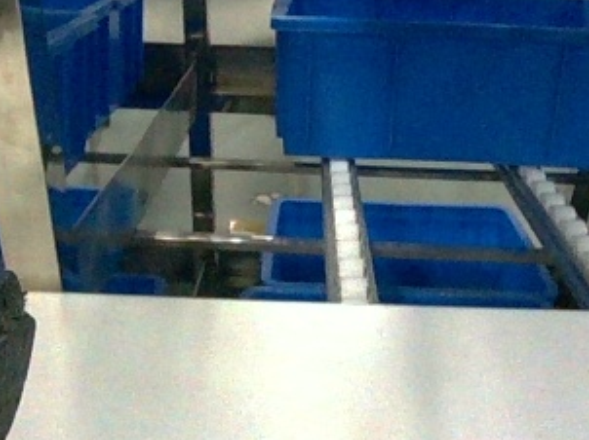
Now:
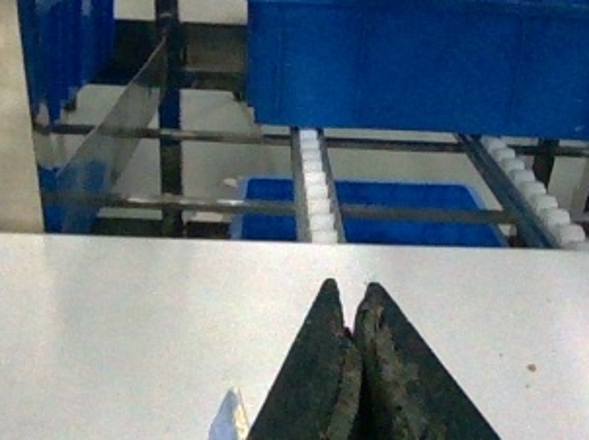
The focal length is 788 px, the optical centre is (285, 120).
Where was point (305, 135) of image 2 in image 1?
[335, 167]
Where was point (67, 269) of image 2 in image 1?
[81, 334]
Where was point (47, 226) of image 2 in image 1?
[64, 281]
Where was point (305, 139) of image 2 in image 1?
[335, 171]
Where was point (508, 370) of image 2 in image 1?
out of view
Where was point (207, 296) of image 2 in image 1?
[227, 366]
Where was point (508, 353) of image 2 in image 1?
[548, 435]
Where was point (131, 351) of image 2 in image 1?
[146, 428]
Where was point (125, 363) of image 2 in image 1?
out of view
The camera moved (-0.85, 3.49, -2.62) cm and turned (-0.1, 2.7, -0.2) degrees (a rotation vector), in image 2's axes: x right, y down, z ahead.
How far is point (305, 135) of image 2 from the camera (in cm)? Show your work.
In image 1: (335, 167)
Lens distortion: small
With the camera's turn undone = (335, 167) rotated by (0.1, -2.7, 0.2) degrees = (298, 166)
Disparity in y = 166 − 135 = 31 px
Pixels from centre = 166 − 120 = 46 px
Depth = (focal length × move down − pixels from centre × move ahead) ÷ disparity = (788 × 3.49 − 46 × (-2.62)) ÷ 31 = (2750.12 − (-120.52)) ÷ 31 = 2870.64 ÷ 31 = 92.6 cm
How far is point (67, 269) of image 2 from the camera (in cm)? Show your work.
In image 1: (81, 334)
Lens distortion: small
With the camera's turn undone = (81, 334) rotated by (0.1, -2.7, 0.2) degrees = (40, 335)
Disparity in y = 335 − 269 = 66 px
Pixels from centre = 335 − 120 = 215 px
Depth = (focal length × move down − pixels from centre × move ahead) ÷ disparity = (788 × 3.49 − 215 × (-2.62)) ÷ 66 = (2750.12 − (-563.3)) ÷ 66 = 3313.42 ÷ 66 = 50.2 cm
